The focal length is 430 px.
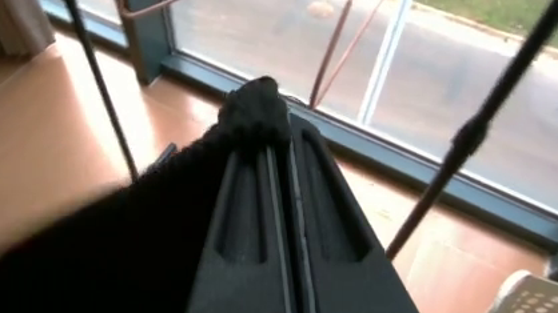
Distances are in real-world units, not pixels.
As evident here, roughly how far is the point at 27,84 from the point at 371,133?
122.9cm

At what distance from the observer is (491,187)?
1.410 m

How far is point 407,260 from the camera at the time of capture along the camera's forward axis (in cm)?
126.7

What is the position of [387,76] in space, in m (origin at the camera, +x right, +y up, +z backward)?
(0.328, 0.245, -1.328)

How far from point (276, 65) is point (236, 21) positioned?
20.4 cm

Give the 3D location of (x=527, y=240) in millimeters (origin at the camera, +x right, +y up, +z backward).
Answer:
(729, -246, -1323)

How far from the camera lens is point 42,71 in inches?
59.20

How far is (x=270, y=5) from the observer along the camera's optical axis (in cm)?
131.0

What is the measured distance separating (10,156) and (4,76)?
0.371 m

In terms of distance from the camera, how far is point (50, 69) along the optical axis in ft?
4.954

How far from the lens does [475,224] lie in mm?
1331

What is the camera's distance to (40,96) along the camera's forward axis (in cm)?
144.3

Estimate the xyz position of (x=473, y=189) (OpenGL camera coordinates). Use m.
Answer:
(0.602, -0.102, -1.389)

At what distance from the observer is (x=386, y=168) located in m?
1.399

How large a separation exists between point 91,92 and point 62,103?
105mm

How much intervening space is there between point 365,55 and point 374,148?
321 mm

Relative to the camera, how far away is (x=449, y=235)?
1306 mm

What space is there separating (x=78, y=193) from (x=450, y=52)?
113.7cm
